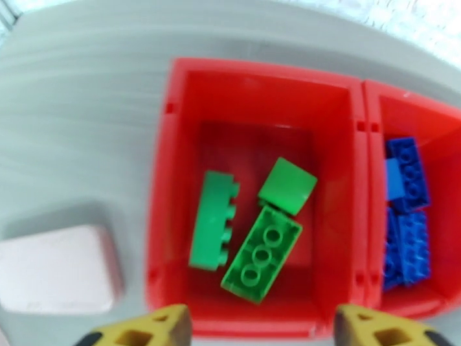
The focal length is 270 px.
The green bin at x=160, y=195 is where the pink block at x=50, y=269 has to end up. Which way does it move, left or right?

right

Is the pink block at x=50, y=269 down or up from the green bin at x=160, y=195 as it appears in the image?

down

